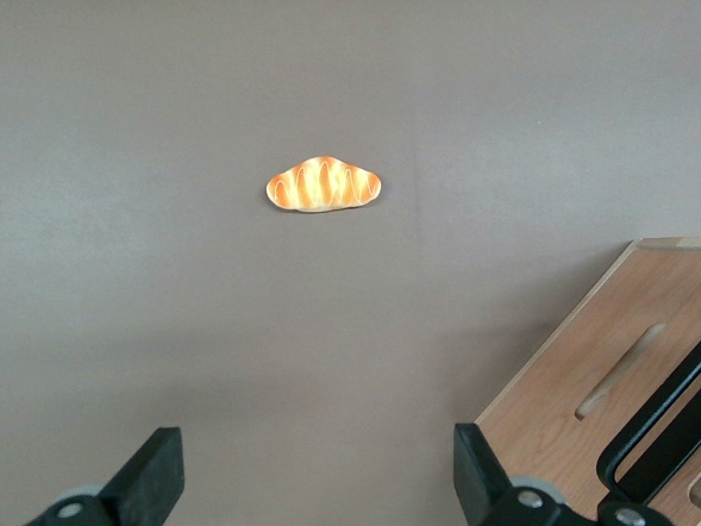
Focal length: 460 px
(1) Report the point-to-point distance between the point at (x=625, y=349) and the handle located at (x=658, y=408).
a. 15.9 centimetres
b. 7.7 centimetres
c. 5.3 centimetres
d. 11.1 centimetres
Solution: d.
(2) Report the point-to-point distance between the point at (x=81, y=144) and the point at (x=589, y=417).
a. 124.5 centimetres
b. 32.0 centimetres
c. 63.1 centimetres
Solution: c.
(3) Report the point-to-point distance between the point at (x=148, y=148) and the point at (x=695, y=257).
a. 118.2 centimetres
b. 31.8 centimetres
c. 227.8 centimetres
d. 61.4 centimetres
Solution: d.
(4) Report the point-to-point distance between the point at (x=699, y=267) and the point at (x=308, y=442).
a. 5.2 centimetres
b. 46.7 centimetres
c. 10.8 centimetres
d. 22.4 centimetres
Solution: b.
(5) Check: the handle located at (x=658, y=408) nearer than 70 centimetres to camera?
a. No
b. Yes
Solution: b.
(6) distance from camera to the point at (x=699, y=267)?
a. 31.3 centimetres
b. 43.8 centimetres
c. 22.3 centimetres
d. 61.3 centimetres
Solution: b.
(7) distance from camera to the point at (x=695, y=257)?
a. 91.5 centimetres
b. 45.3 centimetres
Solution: b.
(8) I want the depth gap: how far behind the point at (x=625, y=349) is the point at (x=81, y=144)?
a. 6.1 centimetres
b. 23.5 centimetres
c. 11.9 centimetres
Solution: c.
